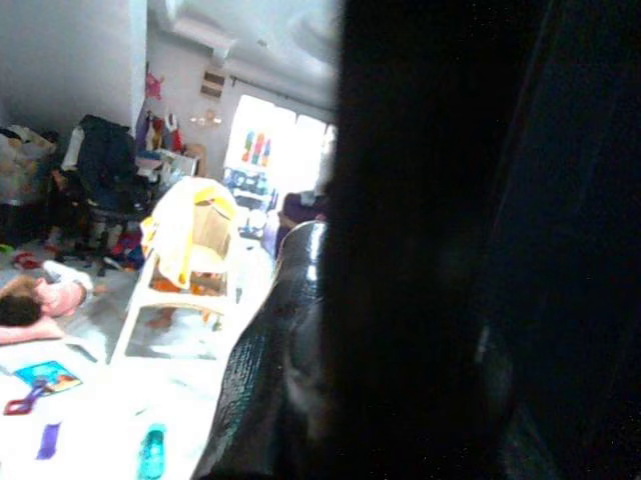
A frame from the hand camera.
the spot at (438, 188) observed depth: 2.1 inches.
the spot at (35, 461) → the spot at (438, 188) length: 55.6 inches.
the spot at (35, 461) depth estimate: 42.2 inches.
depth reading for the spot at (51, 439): 45.4 inches.
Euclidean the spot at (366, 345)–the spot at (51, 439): 57.2 inches.
